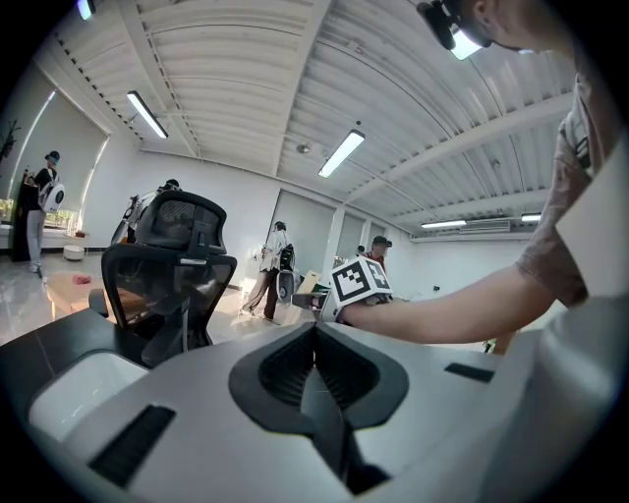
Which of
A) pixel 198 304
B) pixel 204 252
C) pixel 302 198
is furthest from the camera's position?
pixel 302 198

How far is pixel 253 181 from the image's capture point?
3129 millimetres

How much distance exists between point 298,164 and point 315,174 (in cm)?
45.5

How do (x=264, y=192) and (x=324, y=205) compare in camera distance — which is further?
(x=324, y=205)

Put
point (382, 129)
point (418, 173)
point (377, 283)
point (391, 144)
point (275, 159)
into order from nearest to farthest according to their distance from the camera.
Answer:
point (377, 283), point (382, 129), point (391, 144), point (418, 173), point (275, 159)

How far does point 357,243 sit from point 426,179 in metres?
2.410

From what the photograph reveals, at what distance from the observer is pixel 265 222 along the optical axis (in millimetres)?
3290

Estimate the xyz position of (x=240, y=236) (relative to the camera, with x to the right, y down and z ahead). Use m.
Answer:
(-1.651, -0.318, 3.078)

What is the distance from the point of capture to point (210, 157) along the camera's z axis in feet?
8.586

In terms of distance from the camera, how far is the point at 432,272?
3940mm

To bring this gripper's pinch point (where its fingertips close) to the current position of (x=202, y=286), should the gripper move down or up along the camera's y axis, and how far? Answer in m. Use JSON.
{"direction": "down", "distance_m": 0.086}

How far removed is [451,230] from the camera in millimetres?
3473

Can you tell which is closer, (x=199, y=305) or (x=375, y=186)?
(x=199, y=305)

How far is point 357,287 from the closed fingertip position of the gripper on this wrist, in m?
0.117

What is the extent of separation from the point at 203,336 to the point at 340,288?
773mm

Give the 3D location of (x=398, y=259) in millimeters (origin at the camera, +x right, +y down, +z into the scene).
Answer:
(2751, 306, 4487)

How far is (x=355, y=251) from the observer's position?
414.8 cm

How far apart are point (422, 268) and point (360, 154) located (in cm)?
419.3

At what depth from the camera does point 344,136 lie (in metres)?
1.808

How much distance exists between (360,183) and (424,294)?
397.8cm

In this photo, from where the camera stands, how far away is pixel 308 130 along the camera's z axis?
1.831m

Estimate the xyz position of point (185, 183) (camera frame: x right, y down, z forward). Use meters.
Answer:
(-2.924, -1.526, 2.544)

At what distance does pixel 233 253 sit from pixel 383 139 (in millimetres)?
3474

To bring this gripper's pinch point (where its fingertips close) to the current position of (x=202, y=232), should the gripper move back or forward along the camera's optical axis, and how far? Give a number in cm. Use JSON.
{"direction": "forward", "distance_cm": 29.3}

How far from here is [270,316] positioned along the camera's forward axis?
2.187 m

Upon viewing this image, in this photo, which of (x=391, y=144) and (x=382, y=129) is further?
(x=391, y=144)

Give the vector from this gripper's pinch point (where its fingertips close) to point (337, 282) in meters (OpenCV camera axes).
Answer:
(0.029, -0.002, 0.124)
